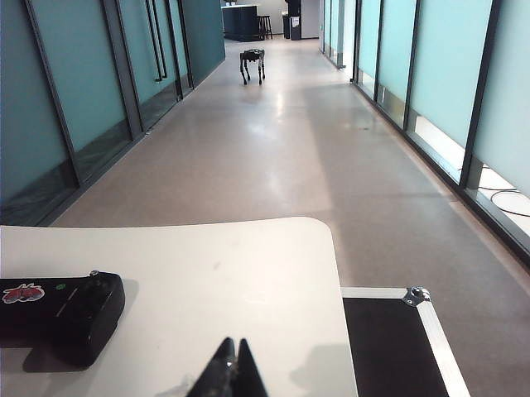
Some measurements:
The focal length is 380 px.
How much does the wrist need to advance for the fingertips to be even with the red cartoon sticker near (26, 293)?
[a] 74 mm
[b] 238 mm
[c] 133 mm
b
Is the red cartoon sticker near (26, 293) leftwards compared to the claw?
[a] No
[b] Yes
b
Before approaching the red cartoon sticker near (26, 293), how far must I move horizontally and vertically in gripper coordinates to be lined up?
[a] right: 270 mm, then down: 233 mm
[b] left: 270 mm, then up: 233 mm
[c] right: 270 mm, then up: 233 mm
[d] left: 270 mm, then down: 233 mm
d
